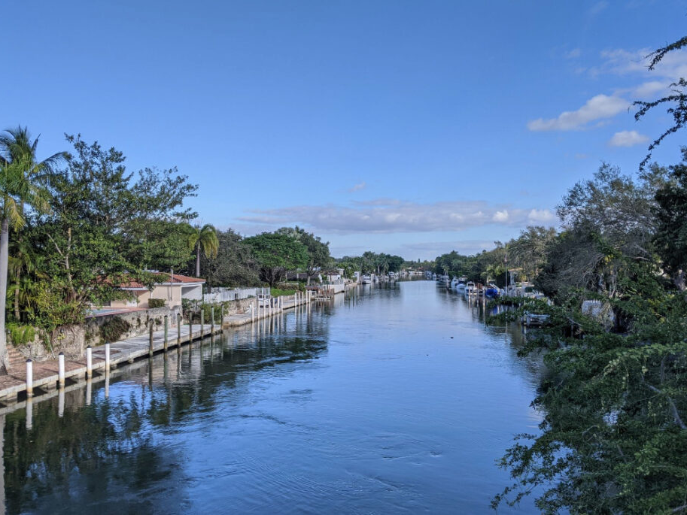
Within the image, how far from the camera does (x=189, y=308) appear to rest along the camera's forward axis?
1922 inches

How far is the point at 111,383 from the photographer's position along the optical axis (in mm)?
27810

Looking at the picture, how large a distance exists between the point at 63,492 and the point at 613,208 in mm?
29010

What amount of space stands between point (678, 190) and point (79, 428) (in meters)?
24.1

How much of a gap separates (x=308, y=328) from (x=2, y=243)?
35.6 metres

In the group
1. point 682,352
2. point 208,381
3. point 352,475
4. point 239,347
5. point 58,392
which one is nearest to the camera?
point 682,352

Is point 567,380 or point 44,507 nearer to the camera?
point 567,380

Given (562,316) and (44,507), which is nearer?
(562,316)

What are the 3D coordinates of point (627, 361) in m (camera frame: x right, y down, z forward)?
(3.70, 1.35, 7.01)

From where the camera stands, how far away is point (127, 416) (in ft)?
73.1

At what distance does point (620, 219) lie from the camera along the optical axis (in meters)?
30.4

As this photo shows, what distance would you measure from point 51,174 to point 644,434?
27.1 meters

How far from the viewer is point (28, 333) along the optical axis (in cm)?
2722

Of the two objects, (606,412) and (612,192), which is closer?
(606,412)

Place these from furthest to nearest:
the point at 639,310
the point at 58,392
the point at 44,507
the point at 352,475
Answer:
the point at 58,392, the point at 352,475, the point at 44,507, the point at 639,310

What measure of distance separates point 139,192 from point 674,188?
1139 inches

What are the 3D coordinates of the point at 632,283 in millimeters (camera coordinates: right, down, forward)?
(5490, 501, 10221)

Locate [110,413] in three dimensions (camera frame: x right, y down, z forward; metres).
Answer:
(-9.51, 6.39, 22.50)

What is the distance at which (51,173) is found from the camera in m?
26.5

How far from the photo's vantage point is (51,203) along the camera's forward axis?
2963 centimetres

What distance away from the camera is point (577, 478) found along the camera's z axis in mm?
8022

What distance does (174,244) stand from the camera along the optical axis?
35.9 meters

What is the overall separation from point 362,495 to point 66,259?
2149 cm
